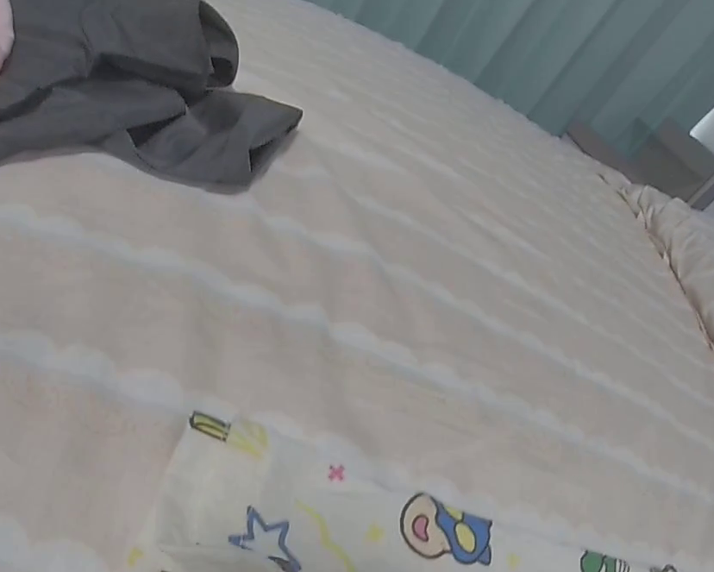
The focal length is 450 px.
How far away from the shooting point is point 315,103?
0.488 meters

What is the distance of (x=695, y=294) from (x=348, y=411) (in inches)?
30.93

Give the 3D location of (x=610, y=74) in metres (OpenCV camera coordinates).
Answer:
(0.806, -0.729, 1.367)

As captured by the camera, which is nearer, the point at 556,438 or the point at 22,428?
the point at 22,428

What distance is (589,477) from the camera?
25.8 cm

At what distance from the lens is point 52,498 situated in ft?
0.401

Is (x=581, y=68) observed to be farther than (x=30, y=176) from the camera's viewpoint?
Yes

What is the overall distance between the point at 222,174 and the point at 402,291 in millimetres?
138

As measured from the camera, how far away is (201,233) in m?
0.257

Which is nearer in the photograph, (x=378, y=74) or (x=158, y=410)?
(x=158, y=410)

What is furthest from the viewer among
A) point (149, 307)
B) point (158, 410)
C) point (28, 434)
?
point (149, 307)

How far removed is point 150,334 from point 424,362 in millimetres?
151

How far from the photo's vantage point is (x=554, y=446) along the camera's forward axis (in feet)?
0.862

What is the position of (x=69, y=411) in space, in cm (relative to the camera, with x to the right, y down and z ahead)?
(-11.2, 4.2, 14.9)

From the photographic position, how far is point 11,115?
242 millimetres

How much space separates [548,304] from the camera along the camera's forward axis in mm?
400

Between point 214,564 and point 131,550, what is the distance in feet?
0.099

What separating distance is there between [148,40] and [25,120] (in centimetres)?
11.3

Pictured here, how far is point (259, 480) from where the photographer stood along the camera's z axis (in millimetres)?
152

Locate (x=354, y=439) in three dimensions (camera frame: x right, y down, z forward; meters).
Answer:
(-0.001, 0.069, 0.197)

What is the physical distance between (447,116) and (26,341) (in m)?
0.675

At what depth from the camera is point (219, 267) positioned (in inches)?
9.51

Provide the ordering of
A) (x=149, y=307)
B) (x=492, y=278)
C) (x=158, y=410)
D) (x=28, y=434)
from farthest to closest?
(x=492, y=278)
(x=149, y=307)
(x=158, y=410)
(x=28, y=434)
